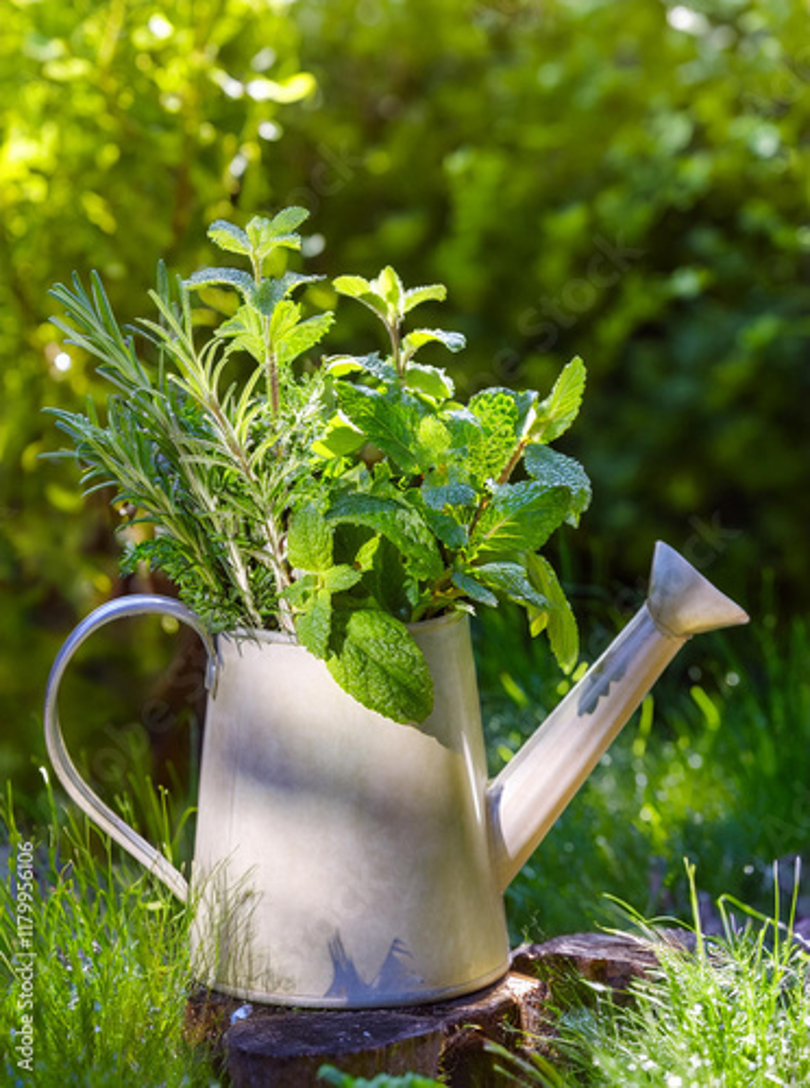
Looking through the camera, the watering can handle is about 89 cm away.
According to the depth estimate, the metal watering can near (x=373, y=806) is 86 cm from the camera.
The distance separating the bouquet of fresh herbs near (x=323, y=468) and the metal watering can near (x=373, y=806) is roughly 14 cm.
